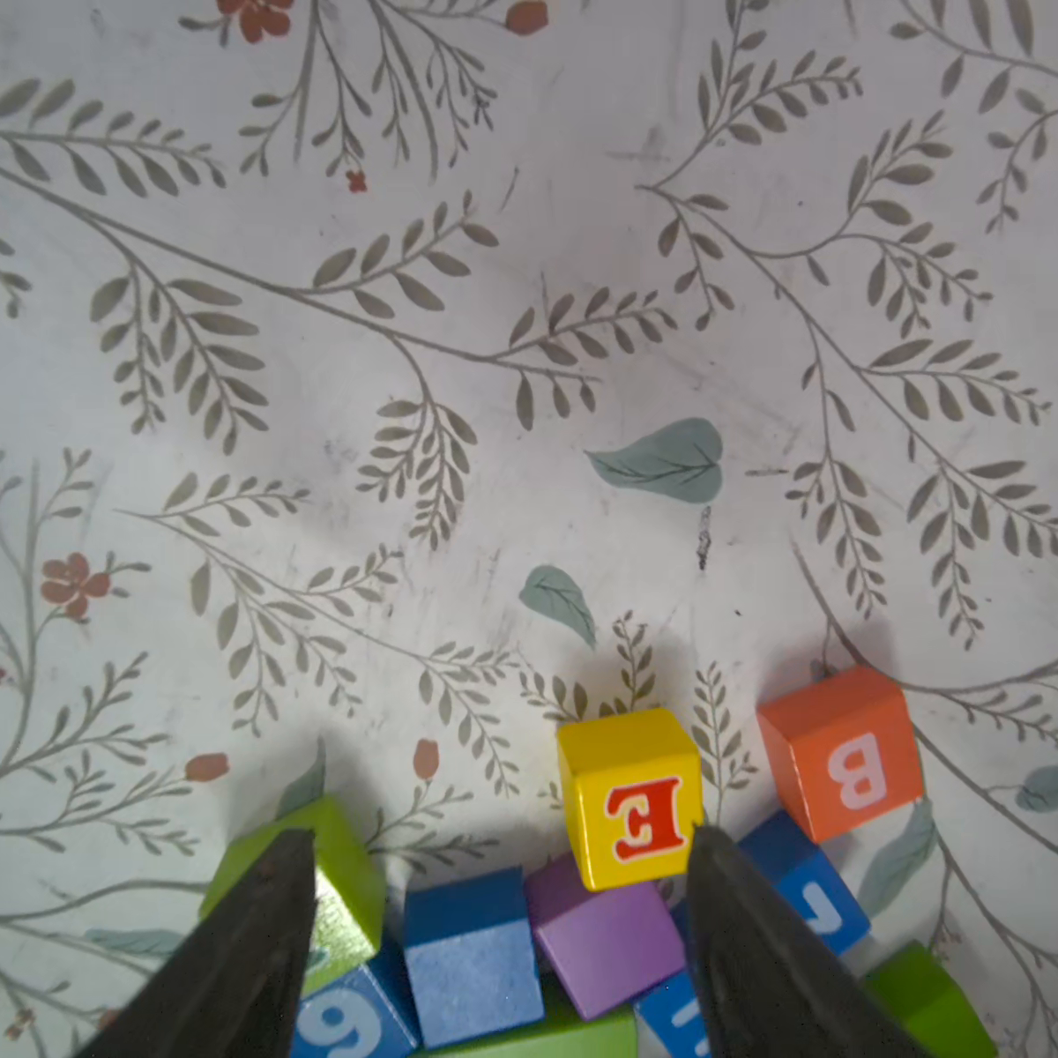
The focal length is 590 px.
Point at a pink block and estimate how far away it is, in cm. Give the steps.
Location: (611, 945)
Endpoints: (545, 954), (658, 896)
Span in pixels = sqrt((658 - 545)**2 + (954 - 896)**2) = 127 px
Actual span ~ 3.0 cm
Depth = focal length * actual span / span in pixels = 590 * 3.0 / 127 = 13.9 cm
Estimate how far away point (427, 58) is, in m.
0.121
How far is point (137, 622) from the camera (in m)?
0.132
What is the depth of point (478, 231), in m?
0.127
